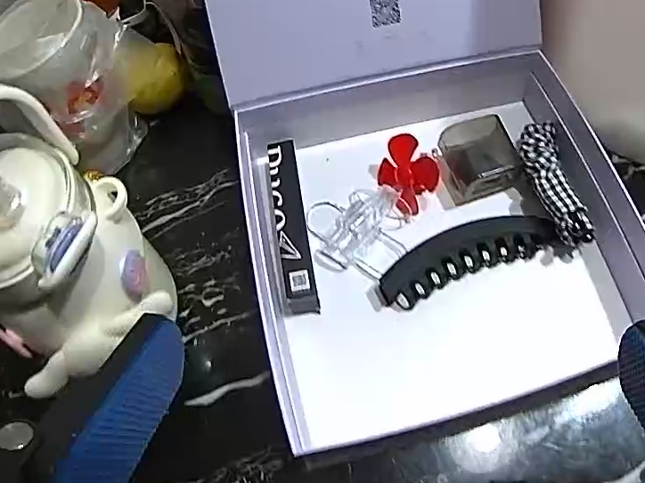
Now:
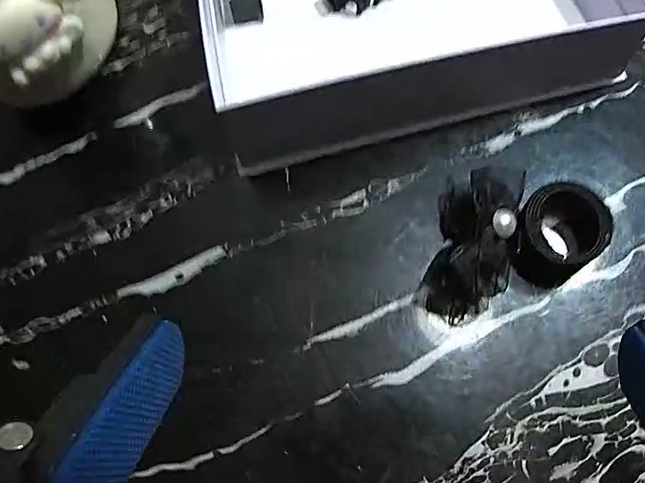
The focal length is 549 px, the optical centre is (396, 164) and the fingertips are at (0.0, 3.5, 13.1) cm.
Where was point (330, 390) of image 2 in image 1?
out of view
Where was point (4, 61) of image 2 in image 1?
[80, 378]
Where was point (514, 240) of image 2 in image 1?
out of view
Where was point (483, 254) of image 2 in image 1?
out of view
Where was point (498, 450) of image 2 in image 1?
out of view
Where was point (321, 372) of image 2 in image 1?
out of view
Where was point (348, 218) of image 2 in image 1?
out of view
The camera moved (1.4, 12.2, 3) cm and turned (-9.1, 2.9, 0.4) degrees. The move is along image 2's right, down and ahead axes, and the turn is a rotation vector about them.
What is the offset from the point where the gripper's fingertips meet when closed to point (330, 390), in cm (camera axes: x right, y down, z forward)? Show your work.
Match in image 1: out of view, so can't triangulate
Depth ~ 22.4 cm
Right of the camera ~ -2.9 cm
Down from the camera ~ 9.9 cm
Offset = (right, down, depth) - fingertips = (-2.9, 9.9, 22.4) - (0.0, 3.5, 13.1) = (-2.9, 6.4, 9.3) cm
Would the fingertips close on that exact spot? no
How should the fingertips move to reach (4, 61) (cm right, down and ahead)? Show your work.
Match in image 1: (80, 378)
Lens distortion: too large to triangulate
Depth ~ 20.8 cm
Right of the camera ~ -18.6 cm
Down from the camera ~ -4.9 cm
Offset = (right, down, depth) - fingertips = (-18.6, -4.9, 20.8) - (0.0, 3.5, 13.1) = (-18.6, -8.4, 7.7) cm
Would the fingertips close on that exact spot? no
